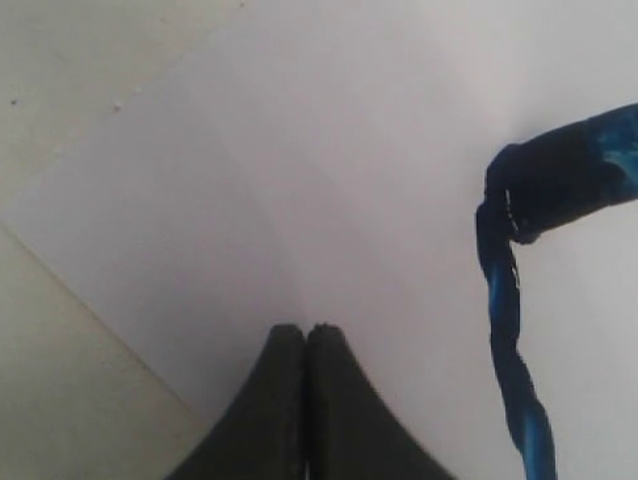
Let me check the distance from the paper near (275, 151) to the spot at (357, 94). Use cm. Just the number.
2.4
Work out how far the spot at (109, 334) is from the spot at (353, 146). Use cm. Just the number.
6.2
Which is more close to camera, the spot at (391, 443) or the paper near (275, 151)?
spot at (391, 443)
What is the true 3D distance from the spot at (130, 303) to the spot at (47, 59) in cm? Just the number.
4.5
